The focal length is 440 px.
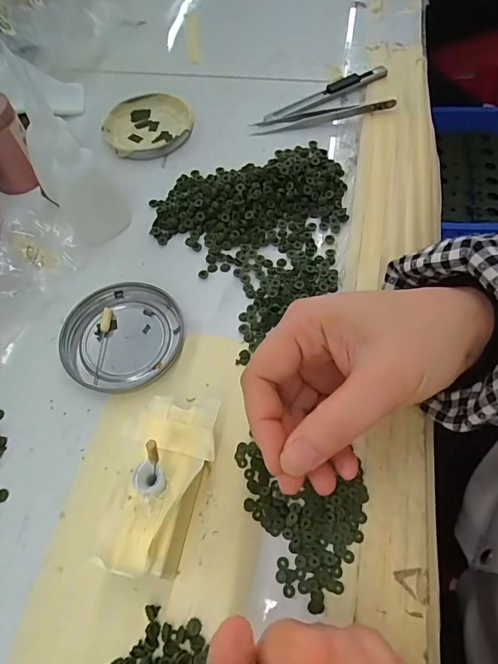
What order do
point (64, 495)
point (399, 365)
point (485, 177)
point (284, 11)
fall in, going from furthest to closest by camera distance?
1. point (485, 177)
2. point (284, 11)
3. point (64, 495)
4. point (399, 365)

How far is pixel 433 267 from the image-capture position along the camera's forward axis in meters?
0.224

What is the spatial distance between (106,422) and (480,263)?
8.68 inches

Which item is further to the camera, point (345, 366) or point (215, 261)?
point (215, 261)

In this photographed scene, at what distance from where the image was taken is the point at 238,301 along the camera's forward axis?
0.301 m

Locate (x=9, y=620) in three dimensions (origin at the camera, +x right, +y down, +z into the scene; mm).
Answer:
(-121, 145, 219)

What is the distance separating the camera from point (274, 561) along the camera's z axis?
0.733 ft

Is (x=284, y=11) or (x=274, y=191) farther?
(x=284, y=11)

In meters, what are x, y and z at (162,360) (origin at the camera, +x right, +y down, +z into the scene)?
(-0.056, 0.018, 0.282)

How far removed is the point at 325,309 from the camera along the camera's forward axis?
206 mm

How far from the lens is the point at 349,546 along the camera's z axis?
0.734 feet

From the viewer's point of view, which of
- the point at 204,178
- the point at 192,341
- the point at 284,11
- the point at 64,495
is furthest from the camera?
the point at 284,11

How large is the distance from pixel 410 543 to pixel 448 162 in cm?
99.5

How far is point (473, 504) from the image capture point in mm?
364

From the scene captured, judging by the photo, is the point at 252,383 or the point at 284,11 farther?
the point at 284,11

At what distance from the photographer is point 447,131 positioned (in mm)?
1026

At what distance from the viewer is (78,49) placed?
1.473 ft

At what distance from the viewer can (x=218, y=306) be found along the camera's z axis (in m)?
0.301

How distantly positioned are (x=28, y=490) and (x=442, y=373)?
23.1 cm

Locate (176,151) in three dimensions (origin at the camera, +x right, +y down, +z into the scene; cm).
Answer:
(-6.4, -15.7, 38.0)

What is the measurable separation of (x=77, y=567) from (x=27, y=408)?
0.332ft

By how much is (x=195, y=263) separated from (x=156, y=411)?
0.420 feet

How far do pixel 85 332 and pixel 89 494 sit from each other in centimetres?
10.5
